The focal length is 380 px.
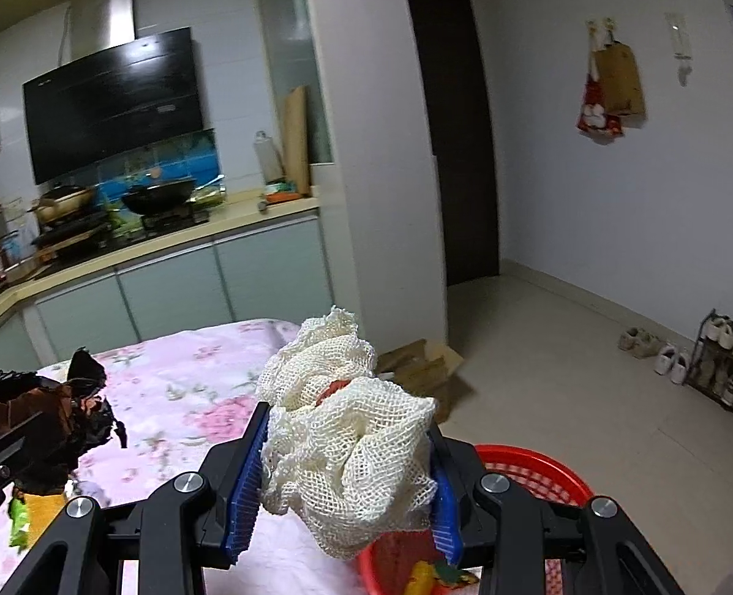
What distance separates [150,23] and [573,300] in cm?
267.5

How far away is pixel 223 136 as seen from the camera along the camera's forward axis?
5.104ft

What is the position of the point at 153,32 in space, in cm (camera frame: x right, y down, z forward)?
(-95.5, -126.7, 121.9)

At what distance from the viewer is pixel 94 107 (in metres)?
1.156

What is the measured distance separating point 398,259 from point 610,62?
1.399m

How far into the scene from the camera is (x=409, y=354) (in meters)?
1.277

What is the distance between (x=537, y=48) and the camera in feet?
5.199

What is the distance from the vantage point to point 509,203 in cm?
229.2

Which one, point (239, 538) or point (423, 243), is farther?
point (423, 243)

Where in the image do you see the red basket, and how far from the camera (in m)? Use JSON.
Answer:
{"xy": [530, 470], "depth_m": 0.306}

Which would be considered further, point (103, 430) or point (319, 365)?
point (103, 430)

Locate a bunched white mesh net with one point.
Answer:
[352, 439]

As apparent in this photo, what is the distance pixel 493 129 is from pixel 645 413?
6.109 ft

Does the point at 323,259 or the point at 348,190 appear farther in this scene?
the point at 323,259

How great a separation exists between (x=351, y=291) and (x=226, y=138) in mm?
999

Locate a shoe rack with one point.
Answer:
(732, 366)

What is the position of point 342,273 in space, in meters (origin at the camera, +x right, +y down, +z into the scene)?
(-0.079, -0.078, 1.250)

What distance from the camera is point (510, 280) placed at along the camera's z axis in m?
2.368

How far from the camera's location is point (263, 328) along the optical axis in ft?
1.962

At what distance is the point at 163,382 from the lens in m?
0.461
